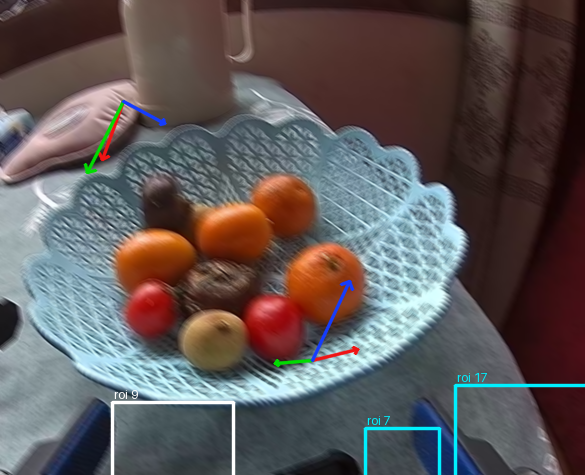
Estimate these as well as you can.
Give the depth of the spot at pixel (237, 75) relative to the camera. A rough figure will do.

23 inches

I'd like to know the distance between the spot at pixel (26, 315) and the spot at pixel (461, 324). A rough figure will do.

10 inches

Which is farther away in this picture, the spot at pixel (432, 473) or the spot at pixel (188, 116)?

the spot at pixel (188, 116)

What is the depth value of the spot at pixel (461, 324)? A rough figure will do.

7 inches

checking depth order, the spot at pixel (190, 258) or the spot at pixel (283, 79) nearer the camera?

the spot at pixel (190, 258)

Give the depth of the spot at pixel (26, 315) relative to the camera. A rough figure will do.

7 inches

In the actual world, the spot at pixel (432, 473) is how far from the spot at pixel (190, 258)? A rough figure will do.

6 inches

